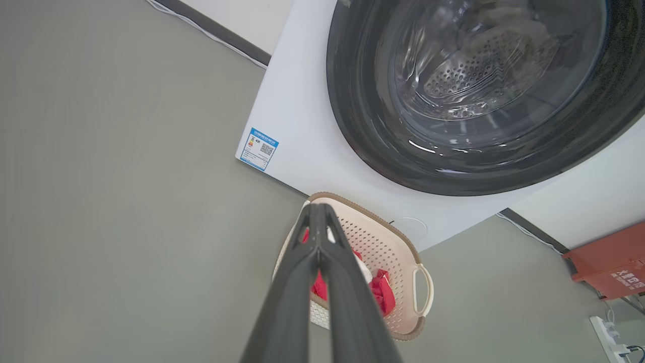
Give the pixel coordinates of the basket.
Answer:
(388, 241)

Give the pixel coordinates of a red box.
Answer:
(611, 264)

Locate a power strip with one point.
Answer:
(611, 337)

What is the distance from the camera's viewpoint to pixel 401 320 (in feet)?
1.66
